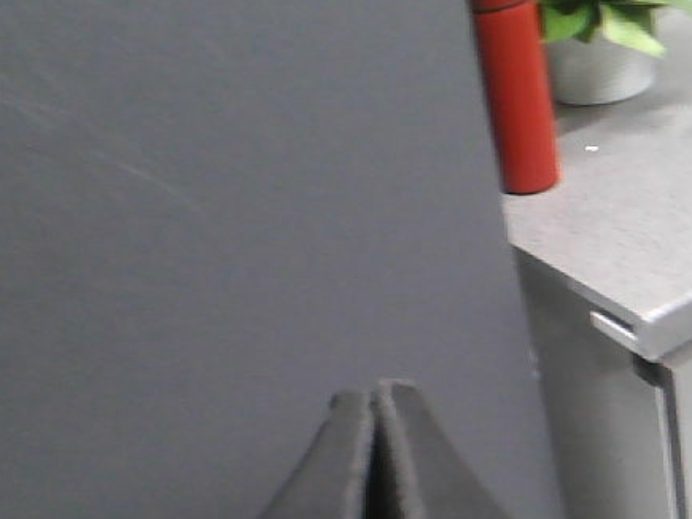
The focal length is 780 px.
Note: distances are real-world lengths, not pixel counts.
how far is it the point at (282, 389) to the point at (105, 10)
approx. 220 mm
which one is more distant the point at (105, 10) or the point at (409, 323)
the point at (409, 323)
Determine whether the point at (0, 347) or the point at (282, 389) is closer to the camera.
the point at (0, 347)
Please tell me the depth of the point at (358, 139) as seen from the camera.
approx. 408 mm
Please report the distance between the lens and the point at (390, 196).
approx. 432 mm
